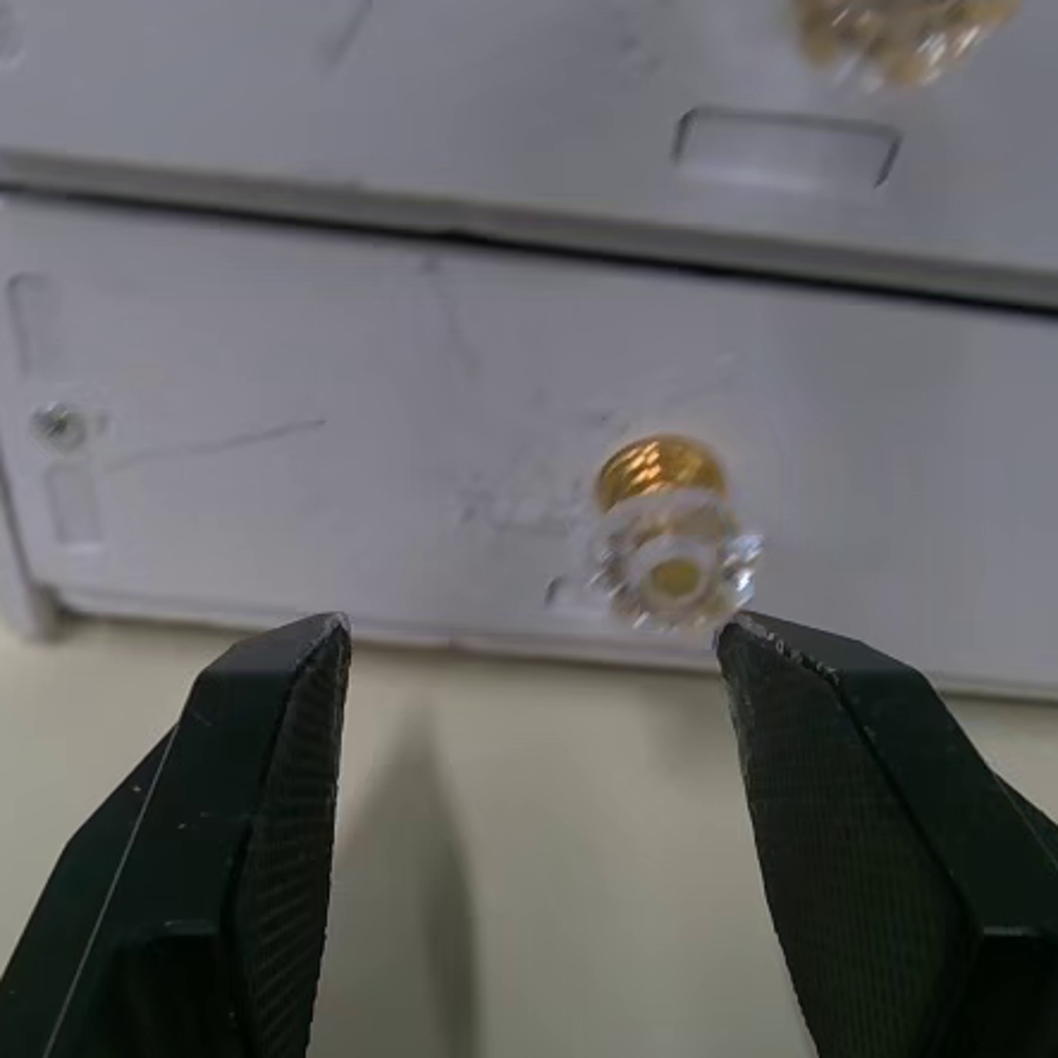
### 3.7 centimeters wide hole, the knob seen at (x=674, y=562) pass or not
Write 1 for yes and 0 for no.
1

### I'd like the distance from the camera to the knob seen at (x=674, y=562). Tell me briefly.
10.1 centimeters.

